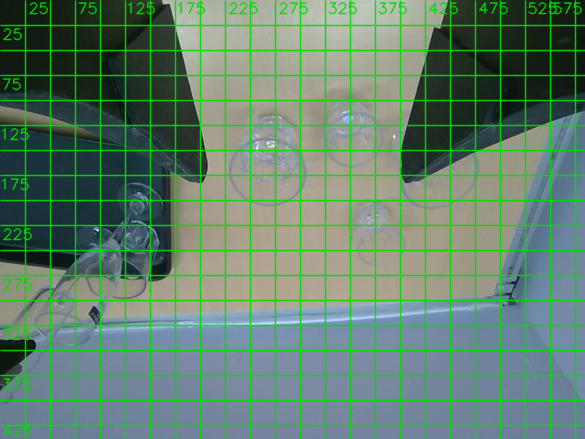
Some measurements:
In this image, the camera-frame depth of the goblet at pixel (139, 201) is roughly 0.505 m.
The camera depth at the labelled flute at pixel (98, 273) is 0.377 m.
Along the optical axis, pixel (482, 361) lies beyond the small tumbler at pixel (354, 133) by 0.150 m.
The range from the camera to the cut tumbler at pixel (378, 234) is 0.501 m.
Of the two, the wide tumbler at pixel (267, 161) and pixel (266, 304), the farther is pixel (266, 304).
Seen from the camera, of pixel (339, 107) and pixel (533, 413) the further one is pixel (533, 413).
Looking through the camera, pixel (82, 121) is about 0.082 m away.
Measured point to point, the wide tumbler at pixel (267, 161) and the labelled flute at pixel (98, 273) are 0.239 m apart.
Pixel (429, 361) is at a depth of 0.595 m.
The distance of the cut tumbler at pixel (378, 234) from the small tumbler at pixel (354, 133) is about 0.149 m.
